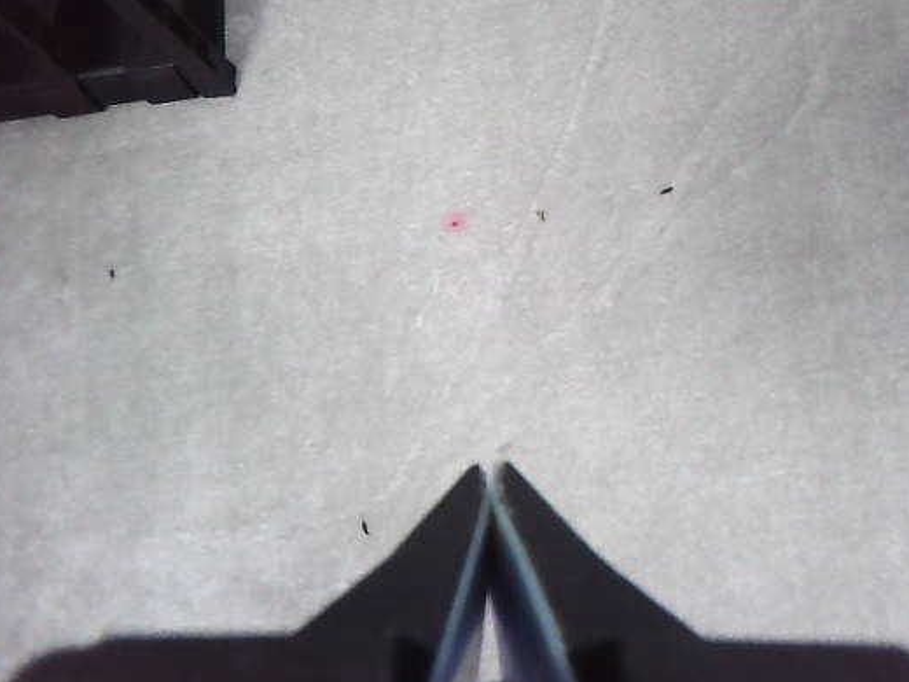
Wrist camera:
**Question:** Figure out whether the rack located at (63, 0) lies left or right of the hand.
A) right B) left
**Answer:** B

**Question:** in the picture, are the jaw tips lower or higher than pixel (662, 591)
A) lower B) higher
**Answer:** B

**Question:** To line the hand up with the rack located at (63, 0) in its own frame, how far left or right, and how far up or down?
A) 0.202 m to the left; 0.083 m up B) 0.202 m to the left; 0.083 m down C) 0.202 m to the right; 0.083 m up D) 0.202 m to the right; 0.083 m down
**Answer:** A

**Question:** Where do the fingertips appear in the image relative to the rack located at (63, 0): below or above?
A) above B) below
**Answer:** B

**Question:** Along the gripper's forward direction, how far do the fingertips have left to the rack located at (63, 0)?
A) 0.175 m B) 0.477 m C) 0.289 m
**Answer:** C

